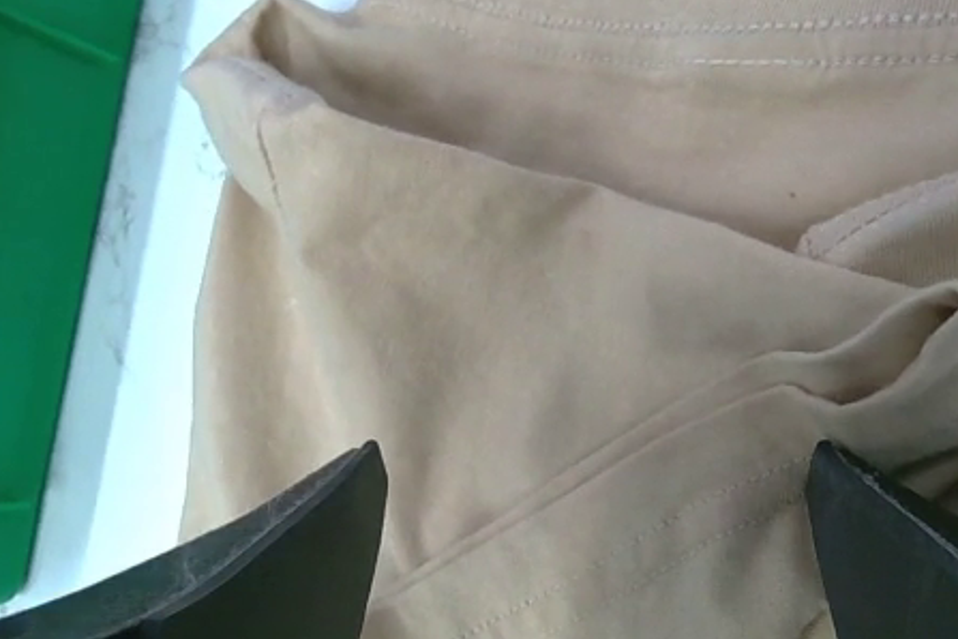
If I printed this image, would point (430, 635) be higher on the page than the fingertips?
No

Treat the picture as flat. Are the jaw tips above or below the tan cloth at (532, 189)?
Below

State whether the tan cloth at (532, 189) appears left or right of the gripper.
Left

